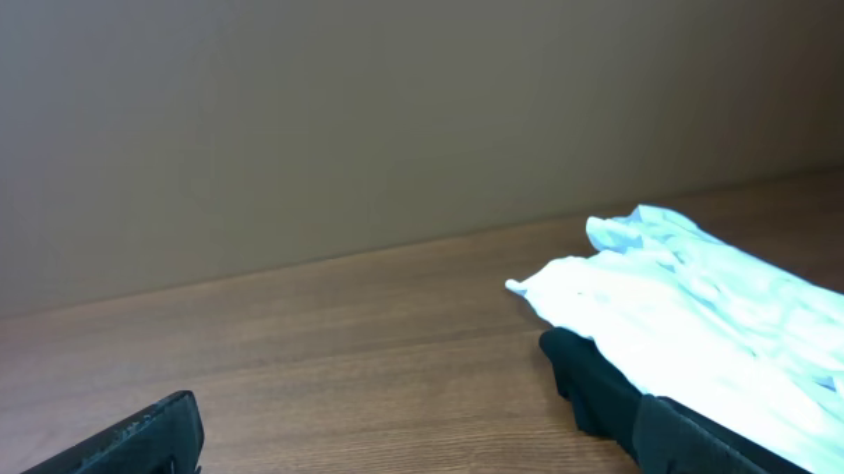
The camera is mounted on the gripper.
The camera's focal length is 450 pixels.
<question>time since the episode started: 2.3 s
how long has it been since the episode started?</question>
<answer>it's been 2.3 seconds since the episode started.</answer>
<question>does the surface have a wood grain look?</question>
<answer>yes, it has a brown wood grain look.</answer>
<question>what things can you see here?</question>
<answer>white cloth, black cloth, wooden surface, plain wall, gripper fingers</answer>
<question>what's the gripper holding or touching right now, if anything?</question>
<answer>nothing that i can see</answer>
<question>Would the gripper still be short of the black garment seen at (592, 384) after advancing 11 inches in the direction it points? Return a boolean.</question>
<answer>False</answer>
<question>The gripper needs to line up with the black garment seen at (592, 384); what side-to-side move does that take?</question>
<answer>Right: 4.3 inches.</answer>
